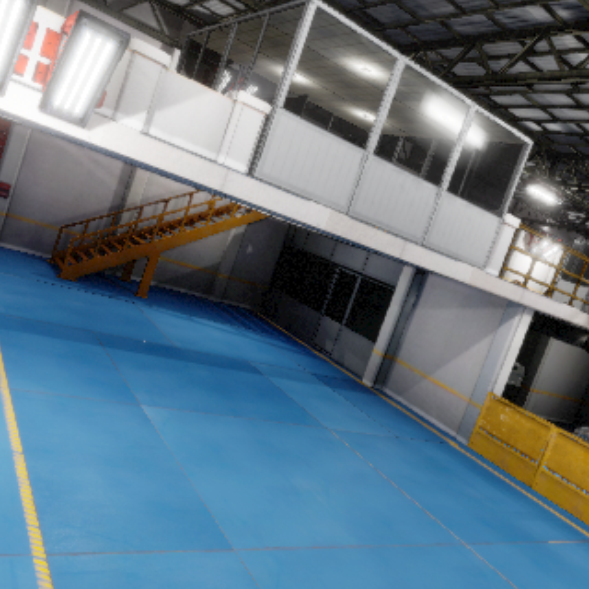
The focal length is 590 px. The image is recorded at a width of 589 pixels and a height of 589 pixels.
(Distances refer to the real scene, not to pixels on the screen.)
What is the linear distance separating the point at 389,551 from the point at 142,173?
1631cm

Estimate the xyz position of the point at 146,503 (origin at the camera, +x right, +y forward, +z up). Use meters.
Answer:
(-1.72, 7.05, -2.48)

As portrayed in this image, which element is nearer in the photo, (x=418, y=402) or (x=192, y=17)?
(x=418, y=402)

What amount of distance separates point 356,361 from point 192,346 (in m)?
5.83

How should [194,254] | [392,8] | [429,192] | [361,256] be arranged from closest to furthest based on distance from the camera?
[429,192], [392,8], [361,256], [194,254]

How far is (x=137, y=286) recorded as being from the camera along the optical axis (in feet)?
67.9

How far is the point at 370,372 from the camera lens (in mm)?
17531

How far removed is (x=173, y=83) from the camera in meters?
8.89

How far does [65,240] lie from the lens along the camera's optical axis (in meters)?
20.3

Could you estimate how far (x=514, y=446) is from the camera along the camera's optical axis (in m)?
13.4

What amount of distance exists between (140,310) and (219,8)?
9444mm

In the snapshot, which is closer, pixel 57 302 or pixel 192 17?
pixel 57 302

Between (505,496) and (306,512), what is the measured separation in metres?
5.54

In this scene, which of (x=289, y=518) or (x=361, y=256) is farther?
(x=361, y=256)

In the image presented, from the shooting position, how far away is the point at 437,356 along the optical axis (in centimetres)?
1608

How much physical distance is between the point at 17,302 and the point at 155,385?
181 inches

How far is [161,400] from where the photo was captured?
10584mm

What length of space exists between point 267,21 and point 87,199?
11639 mm

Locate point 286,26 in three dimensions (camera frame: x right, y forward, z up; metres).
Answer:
(-0.12, 11.09, 4.97)

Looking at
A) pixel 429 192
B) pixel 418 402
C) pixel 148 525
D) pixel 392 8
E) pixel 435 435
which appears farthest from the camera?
pixel 418 402

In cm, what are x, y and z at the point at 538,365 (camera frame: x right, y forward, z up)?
(915, 2136, -266)

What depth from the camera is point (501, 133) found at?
496 inches

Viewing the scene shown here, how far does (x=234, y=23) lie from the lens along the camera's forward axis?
1198 cm
